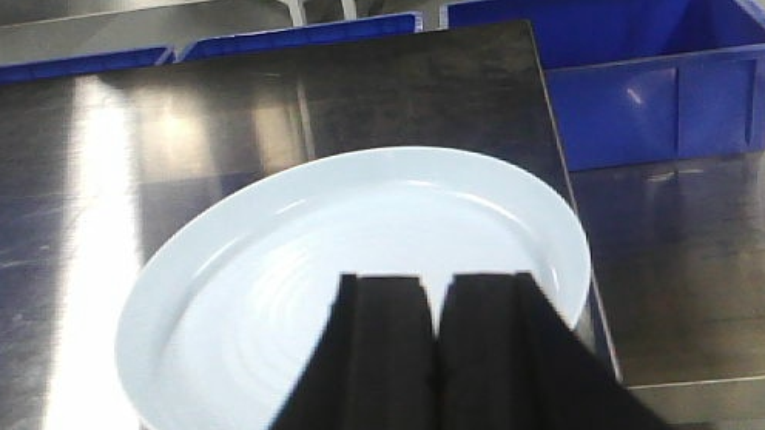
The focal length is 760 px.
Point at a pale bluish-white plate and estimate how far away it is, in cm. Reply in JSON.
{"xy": [224, 316], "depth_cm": 31.9}
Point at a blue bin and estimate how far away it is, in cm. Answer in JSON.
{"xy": [656, 62], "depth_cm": 108.3}
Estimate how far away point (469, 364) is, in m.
0.096
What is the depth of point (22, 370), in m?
0.312
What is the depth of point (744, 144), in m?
1.162
